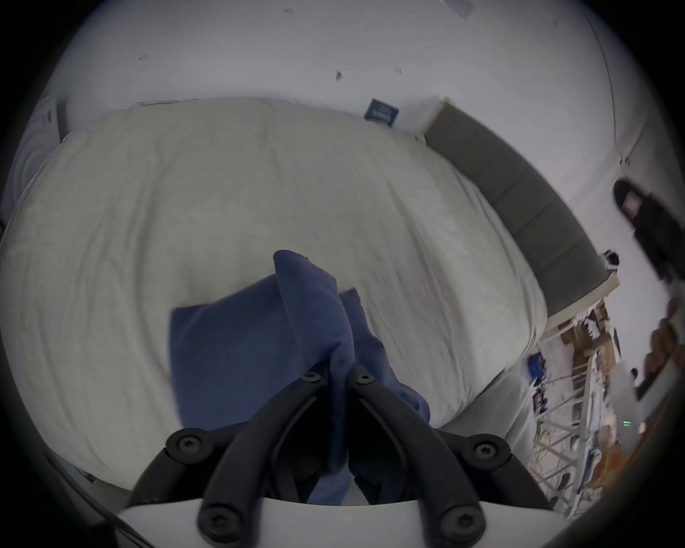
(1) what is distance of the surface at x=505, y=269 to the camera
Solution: Estimated at 0.494 metres.
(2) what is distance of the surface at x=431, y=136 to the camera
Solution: Estimated at 0.886 metres.
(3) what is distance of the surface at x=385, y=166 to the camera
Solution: Estimated at 0.511 metres.
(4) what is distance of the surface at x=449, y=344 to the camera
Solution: Estimated at 0.293 metres.
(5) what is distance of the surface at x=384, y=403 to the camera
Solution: Estimated at 0.067 metres.
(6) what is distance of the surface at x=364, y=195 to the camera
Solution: Estimated at 0.397 metres.
